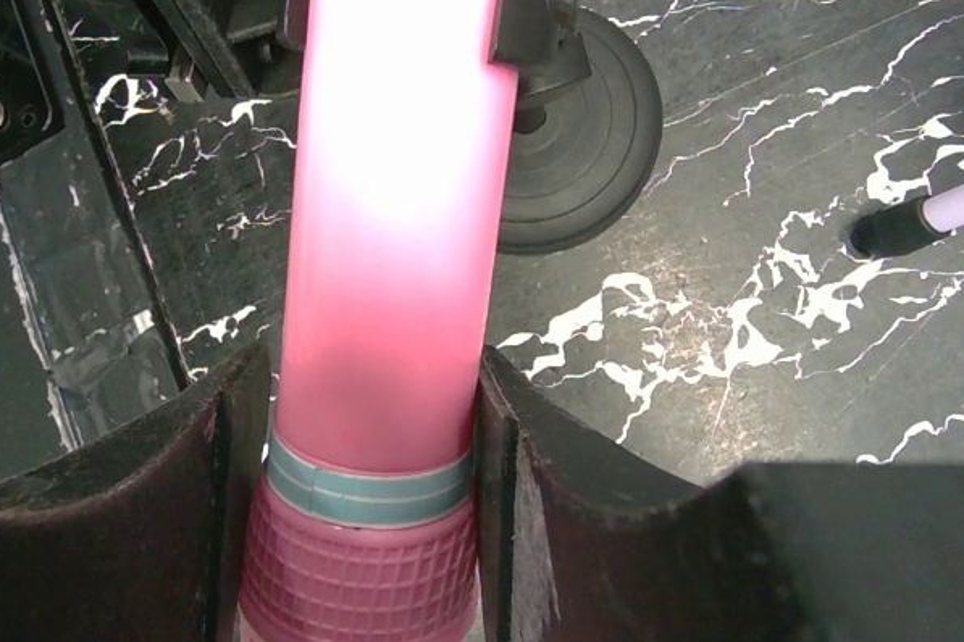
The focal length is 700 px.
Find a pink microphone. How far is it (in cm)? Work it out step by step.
Position in the image: (360, 547)
Edges: (290, 261), (489, 277)
Span in the image = √((489 − 290)² + (277 − 261)²) = 200 px
Physical span ≈ 3.2 cm
Depth = focal length × physical span ÷ span in the image = 700 × 3.2 ÷ 200 = 11.2 cm
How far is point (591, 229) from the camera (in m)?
0.30
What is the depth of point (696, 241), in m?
0.29
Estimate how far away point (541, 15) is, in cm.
10.1
